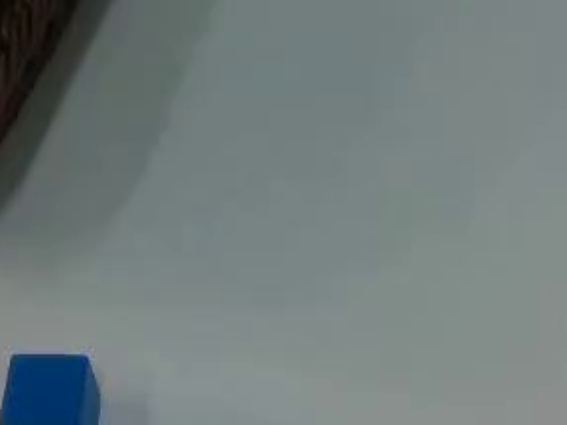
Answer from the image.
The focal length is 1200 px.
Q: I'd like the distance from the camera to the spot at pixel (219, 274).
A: Roughly 0.507 meters.
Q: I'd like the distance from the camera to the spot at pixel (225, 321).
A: Roughly 0.491 meters.
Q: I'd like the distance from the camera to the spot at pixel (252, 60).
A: Roughly 0.592 meters.
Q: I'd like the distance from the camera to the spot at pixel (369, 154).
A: Roughly 0.549 meters.
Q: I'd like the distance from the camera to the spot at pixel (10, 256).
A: Roughly 0.517 meters.
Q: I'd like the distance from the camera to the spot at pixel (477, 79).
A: Roughly 0.578 meters.
